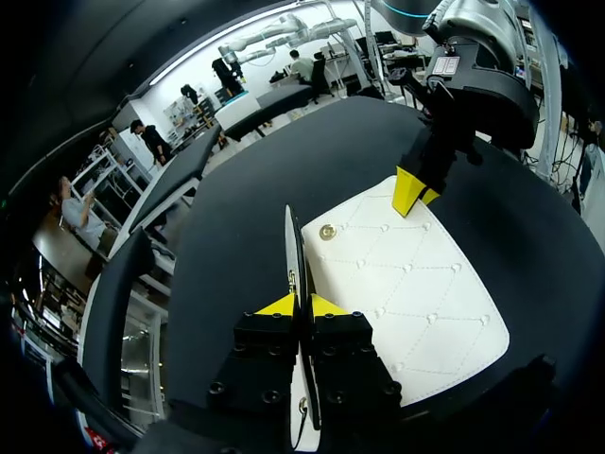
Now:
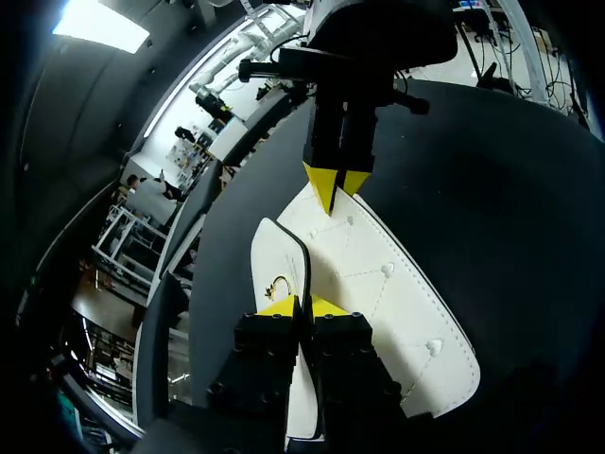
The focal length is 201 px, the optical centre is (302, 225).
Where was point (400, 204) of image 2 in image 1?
hidden
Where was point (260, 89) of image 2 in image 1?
[277, 73]
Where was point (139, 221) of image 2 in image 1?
[119, 168]
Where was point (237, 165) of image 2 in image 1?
[238, 139]
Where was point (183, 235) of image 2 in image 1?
[166, 195]
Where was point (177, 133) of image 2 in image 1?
[182, 90]
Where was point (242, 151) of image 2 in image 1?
[247, 128]
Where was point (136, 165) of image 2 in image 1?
[132, 111]
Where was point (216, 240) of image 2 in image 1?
[216, 210]
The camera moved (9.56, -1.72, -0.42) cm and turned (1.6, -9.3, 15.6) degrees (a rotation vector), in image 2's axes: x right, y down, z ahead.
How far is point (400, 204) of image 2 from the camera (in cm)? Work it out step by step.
In image 1: hidden, so can't triangulate
Depth ≈ 17.9 cm
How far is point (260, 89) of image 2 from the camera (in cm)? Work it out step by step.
In image 1: (277, 73)
Lens distortion: too large to triangulate
Depth ≈ 415.0 cm
